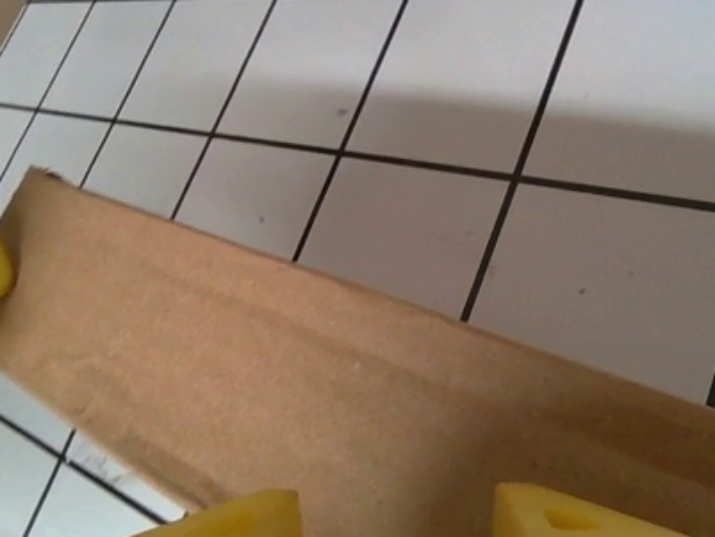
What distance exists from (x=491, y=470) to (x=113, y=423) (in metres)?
0.083

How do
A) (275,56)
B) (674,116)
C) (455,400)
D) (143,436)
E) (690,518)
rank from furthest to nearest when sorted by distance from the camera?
(275,56) → (674,116) → (143,436) → (455,400) → (690,518)

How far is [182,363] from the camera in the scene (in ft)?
0.468

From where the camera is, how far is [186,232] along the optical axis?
0.518 ft

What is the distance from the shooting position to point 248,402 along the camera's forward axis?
131 mm

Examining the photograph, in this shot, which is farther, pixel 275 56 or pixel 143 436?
pixel 275 56

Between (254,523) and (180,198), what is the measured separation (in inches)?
14.06

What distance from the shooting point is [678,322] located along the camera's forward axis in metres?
0.250

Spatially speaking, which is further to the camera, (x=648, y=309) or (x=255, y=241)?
(x=255, y=241)

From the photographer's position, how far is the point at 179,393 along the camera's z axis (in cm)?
14.0

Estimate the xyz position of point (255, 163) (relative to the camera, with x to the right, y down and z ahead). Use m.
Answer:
(-0.056, -0.059, 0.395)

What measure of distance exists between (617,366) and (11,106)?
1.666 feet

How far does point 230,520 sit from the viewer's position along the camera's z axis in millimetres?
81

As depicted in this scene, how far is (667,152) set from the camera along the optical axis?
0.275 m

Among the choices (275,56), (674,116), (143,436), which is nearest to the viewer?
(143,436)

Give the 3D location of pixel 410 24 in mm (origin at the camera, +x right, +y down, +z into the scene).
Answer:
(29, -130, 373)

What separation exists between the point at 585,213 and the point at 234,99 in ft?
0.763

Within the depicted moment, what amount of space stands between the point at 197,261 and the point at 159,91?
13.70 inches

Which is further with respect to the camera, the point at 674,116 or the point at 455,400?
the point at 674,116

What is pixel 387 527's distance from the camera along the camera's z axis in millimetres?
109

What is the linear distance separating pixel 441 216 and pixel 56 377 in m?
0.197

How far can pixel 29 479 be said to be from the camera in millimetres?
393

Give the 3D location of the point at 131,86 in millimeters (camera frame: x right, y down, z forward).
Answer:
(-155, -125, 486)
